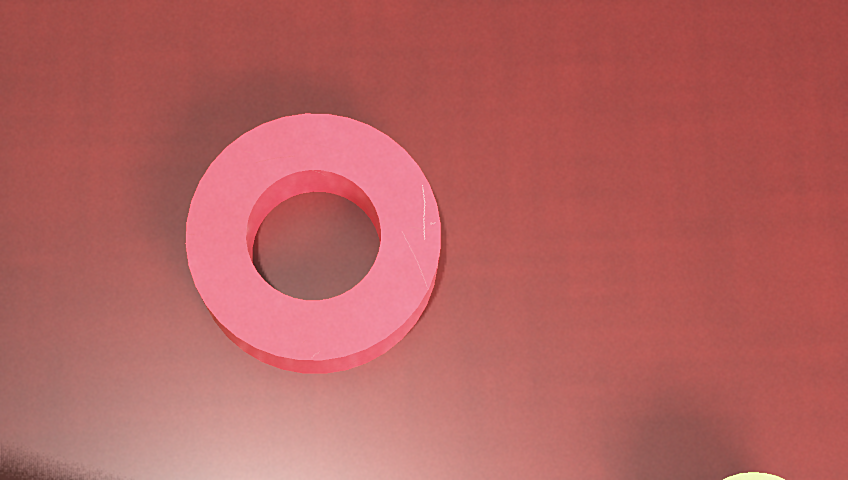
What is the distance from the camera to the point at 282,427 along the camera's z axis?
38.9 cm

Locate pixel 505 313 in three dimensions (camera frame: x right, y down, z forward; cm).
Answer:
(2.0, 1.8, 39.7)

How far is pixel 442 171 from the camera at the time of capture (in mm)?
406

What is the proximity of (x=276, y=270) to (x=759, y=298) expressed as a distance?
0.394ft

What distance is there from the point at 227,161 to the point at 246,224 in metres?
0.016

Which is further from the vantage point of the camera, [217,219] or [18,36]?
[18,36]

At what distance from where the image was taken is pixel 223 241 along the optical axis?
0.380 meters

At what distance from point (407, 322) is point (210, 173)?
0.059 meters

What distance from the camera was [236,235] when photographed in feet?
1.250

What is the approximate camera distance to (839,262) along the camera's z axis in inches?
15.86

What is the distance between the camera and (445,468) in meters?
0.388

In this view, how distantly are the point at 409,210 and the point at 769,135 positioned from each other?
0.098 metres

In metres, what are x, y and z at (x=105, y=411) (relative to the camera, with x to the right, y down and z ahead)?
(-0.077, 0.041, 0.389)

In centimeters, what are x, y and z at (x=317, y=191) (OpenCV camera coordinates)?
(-2.7, -1.2, 40.3)

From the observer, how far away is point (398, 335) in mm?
386

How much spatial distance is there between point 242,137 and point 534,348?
0.088 metres

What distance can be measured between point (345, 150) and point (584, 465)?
9.5 cm

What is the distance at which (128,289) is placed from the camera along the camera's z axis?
39.6 centimetres

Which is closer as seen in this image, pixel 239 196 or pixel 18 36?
pixel 239 196

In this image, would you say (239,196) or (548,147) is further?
(548,147)

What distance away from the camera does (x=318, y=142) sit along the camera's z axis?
0.387m
